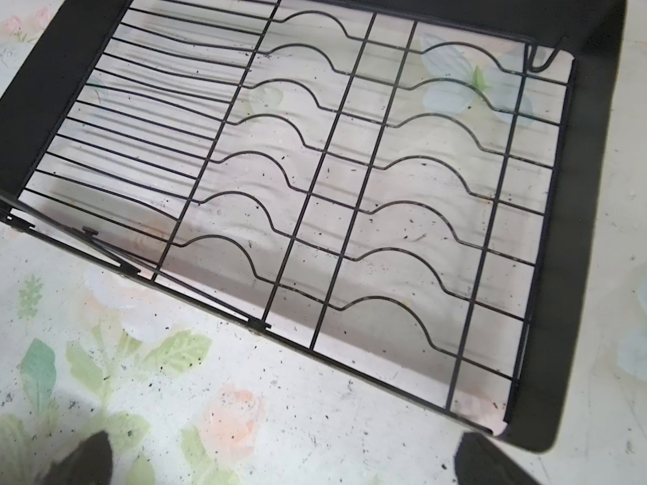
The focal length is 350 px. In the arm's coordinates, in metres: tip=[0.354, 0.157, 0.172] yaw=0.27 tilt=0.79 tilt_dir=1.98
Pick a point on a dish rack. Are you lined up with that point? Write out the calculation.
Dish rack: at (300, 127)
Spot straight below the gripper: (315, 405)
Gap right in the picture ~ -0.004 m
Gap up in the picture ~ 0.204 m
Picture right, in the arm's axes = (cos(yaw), sin(yaw)) = (cos(0.27), sin(0.27)) = (0.964, 0.267)
Picture up, in the arm's axes = (-sin(yaw), cos(yaw)) = (-0.267, 0.964)
Move = gap right * picture right + gap up * picture up = -0.004 * (0.964, 0.267) + 0.204 * (-0.267, 0.964) = (-0.058, 0.196) m
Target = tip + move = (0.354, 0.157) + (-0.058, 0.196) = (0.296, 0.353) m
Length of the move = sqrt((-0.058)**2 + 0.196**2) = 0.204 m
Lined up (within 0.02 m)? 0.204 >= 0.02, so no
